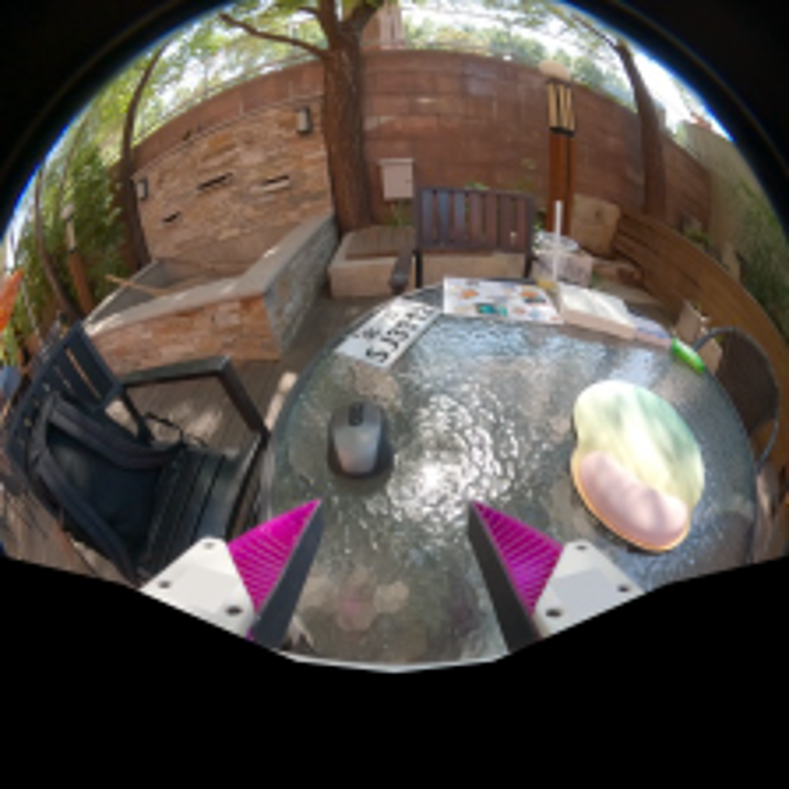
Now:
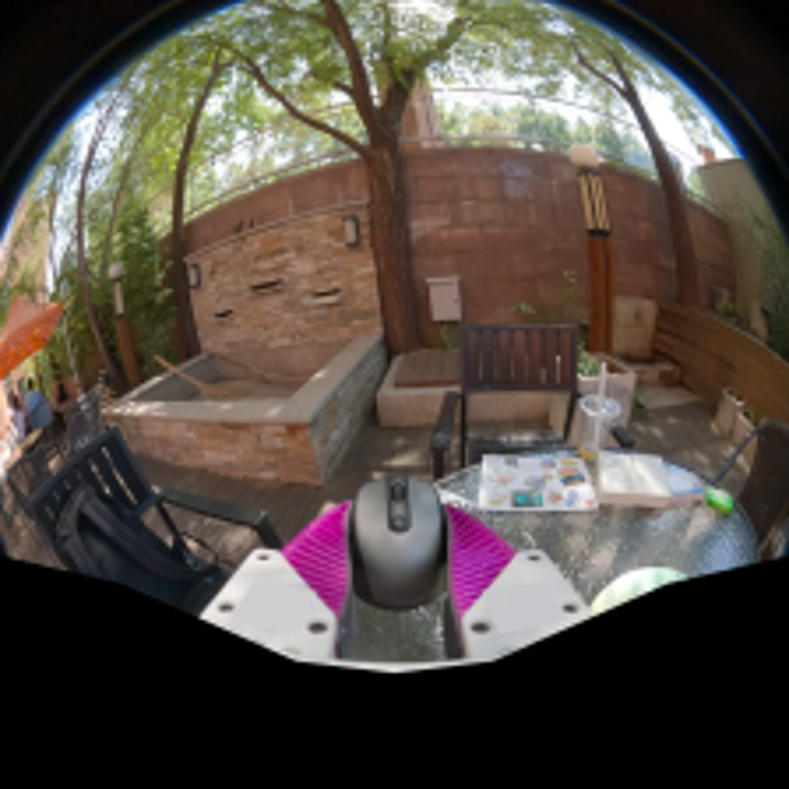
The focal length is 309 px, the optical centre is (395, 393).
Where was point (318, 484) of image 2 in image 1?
[275, 357]
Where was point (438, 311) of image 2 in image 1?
[390, 190]
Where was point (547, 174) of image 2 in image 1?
[514, 79]
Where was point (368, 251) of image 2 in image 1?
[319, 138]
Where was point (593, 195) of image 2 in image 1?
[560, 100]
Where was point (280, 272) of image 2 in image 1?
[228, 167]
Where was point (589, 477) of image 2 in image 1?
[551, 302]
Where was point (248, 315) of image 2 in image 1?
[196, 213]
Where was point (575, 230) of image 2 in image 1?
[539, 129]
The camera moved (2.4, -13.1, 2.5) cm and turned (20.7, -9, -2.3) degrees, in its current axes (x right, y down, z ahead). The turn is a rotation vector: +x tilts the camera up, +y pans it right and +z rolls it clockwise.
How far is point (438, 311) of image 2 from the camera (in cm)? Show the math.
Match in image 1: (390, 190)
Lens distortion: too large to triangulate
Depth ≈ 309.1 cm
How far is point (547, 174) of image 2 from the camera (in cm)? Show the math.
Match in image 1: (514, 79)
Lens distortion: too large to triangulate
Depth ≈ 241.4 cm
